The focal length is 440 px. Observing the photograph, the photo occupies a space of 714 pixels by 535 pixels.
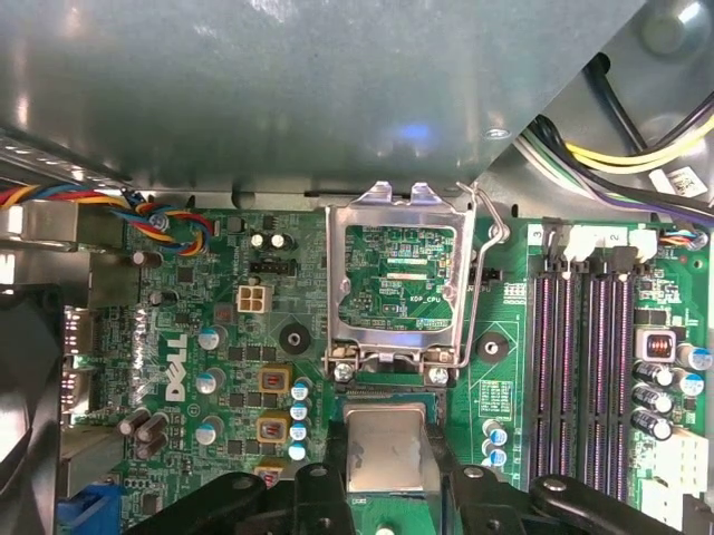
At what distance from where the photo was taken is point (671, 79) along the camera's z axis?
6.91 inches

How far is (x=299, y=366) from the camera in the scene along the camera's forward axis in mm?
170

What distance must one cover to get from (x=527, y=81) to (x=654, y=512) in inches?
6.53

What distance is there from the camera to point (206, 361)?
17.2 cm

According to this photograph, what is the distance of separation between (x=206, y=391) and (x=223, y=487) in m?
0.069

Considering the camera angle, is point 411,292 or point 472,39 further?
point 411,292

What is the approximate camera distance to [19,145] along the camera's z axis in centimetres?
12.1

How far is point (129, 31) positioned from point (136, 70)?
1.4cm

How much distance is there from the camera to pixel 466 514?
0.090 metres

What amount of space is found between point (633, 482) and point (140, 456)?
0.602 ft

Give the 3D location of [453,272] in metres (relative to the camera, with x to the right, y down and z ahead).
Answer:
(0.036, 0.000, 0.164)

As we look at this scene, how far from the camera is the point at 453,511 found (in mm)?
98

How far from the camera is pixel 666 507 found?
15.7 cm

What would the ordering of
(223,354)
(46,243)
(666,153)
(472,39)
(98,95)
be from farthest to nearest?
(223,354), (46,243), (666,153), (98,95), (472,39)

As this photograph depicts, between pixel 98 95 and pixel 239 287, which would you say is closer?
pixel 98 95

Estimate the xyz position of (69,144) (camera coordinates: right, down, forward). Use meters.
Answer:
(-0.080, -0.036, 0.122)

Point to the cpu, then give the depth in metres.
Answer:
(386, 460), 0.160 metres

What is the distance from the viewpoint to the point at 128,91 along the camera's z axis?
85 mm
